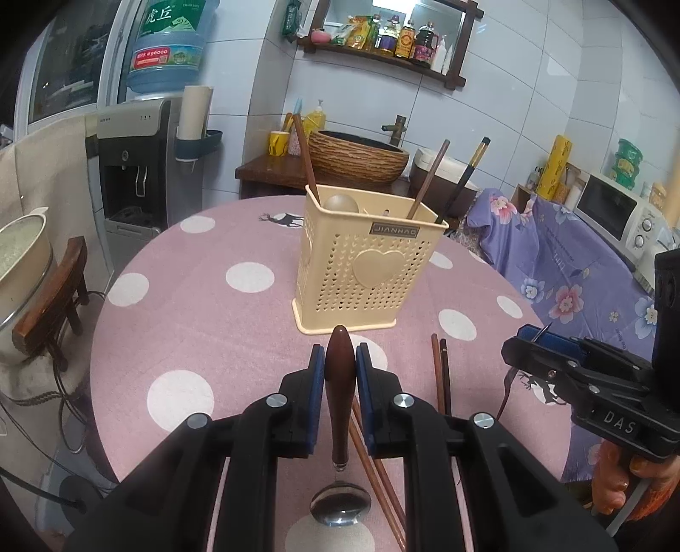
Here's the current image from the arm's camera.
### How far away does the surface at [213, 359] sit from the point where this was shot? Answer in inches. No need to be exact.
10 inches.

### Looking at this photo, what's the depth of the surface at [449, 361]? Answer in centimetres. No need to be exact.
Close to 31 centimetres.

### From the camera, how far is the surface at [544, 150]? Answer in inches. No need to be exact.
It's 38 inches away.

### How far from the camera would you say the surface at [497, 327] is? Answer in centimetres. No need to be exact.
That's 40 centimetres.

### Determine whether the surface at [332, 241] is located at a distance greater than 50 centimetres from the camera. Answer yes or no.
No

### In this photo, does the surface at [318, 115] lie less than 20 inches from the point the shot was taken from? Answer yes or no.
No

